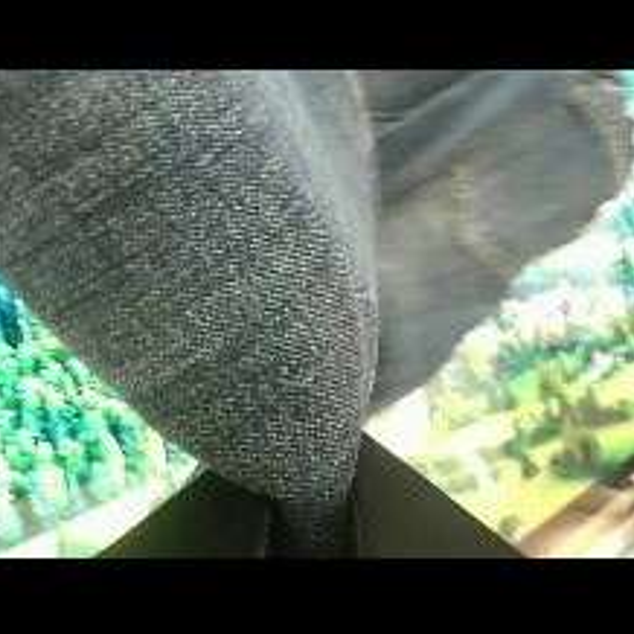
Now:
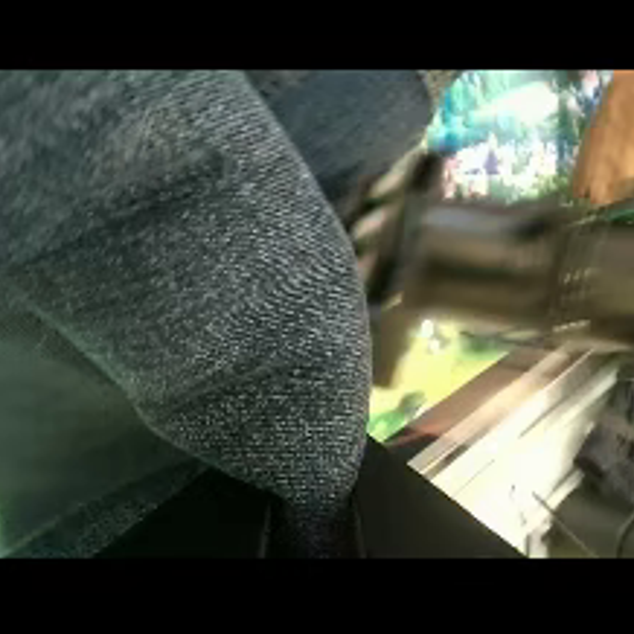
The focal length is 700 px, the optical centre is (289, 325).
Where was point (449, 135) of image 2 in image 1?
[527, 284]
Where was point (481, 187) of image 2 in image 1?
[558, 327]
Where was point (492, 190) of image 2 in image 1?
[569, 330]
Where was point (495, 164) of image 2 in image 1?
[569, 307]
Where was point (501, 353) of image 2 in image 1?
[587, 486]
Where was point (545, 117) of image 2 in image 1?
[609, 265]
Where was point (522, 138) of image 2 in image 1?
[589, 283]
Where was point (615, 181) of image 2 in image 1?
out of view
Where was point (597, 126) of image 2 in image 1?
out of view
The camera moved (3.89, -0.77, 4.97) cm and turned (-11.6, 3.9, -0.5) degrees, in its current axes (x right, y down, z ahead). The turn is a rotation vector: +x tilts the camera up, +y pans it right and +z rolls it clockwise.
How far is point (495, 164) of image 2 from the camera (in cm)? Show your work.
Same point in image 1: (569, 307)
Lens distortion: small
Corrected for the turn = (569, 307) rotated by (11.6, -3.9, 0.5) degrees = (522, 167)
Disparity in x = 522 - 495 = 27 px
Pixels from centre = 522 - 289 = 233 px
Depth = (focal length × move right - pixels from centre × move ahead) / disparity = (700 × 3.89 - 233 × 4.97) / 27 = (2723 - 1158.01) / 27 = 1564.99 / 27 = 58.0 cm
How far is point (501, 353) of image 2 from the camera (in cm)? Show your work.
Same point in image 1: (587, 486)
Lens distortion: small
Corrected for the turn = (587, 486) rotated by (11.6, -3.9, 0.5) degrees = (525, 342)
Disparity in x = 525 - 501 = 24 px
Pixels from centre = 525 - 289 = 236 px
Depth = (focal length × move right - pixels from centre × move ahead) / disparity = (700 × 3.89 - 236 × 4.97) / 24 = (2723 - 1172.92) / 24 = 1550.08 / 24 = 64.6 cm
